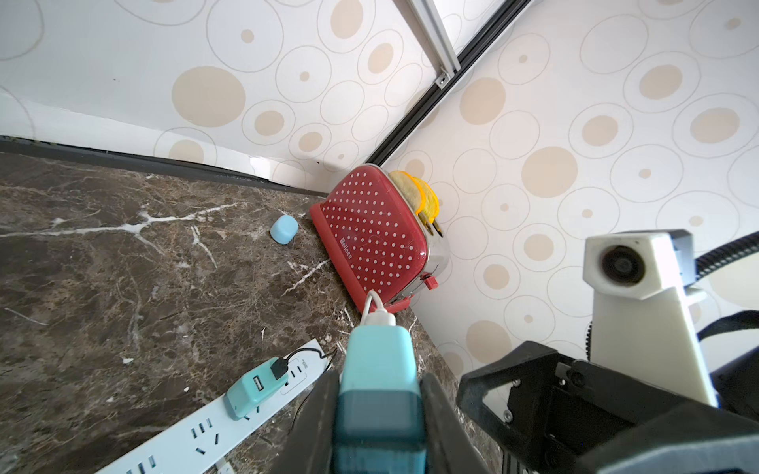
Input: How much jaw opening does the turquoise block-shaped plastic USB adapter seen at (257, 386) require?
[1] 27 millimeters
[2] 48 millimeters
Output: [1]
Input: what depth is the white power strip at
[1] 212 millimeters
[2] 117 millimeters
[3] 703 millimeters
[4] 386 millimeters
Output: [1]
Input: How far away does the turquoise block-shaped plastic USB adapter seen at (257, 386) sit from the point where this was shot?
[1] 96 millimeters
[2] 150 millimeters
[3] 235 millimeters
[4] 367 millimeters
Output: [3]
